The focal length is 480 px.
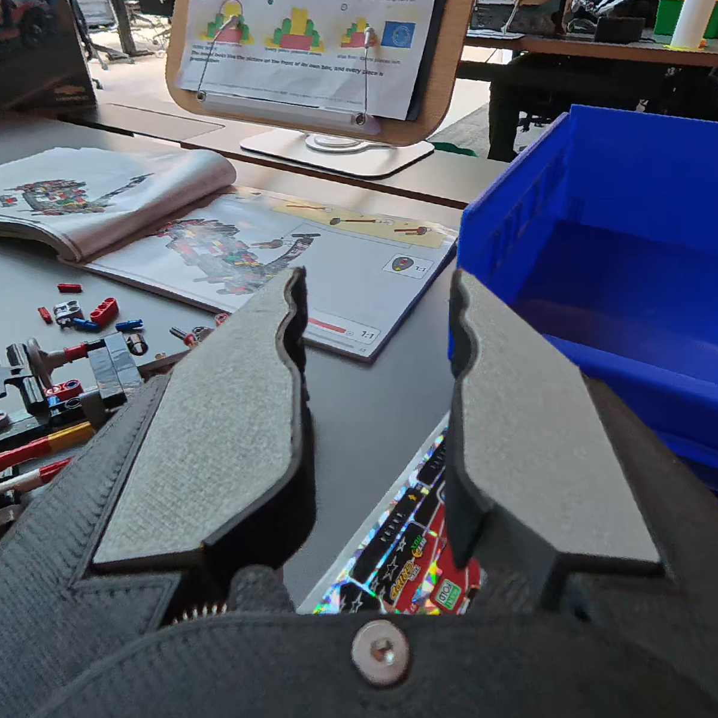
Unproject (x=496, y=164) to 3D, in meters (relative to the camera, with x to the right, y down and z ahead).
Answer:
(0.175, -0.248, 0.579)

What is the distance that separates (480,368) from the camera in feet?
0.310

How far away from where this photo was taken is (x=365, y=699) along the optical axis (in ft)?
0.162

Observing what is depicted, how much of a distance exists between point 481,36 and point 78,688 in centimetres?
176.2

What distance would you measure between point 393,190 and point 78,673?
512 millimetres

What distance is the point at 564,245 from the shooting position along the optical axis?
40.5cm

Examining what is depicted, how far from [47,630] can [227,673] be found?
0.078ft

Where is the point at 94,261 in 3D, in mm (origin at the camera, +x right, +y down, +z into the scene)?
(-201, -78, 375)

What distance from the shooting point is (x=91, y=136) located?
64.3 centimetres

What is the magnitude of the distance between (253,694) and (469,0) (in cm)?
53.3

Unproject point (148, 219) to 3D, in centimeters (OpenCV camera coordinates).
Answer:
(-17.9, -12.3, 41.3)

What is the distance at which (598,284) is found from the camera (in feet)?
1.171

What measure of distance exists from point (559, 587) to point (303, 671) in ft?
0.113

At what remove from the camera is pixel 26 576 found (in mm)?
65

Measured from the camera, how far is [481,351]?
0.324ft

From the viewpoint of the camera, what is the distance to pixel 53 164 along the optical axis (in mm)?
536

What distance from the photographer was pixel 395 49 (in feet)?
1.463
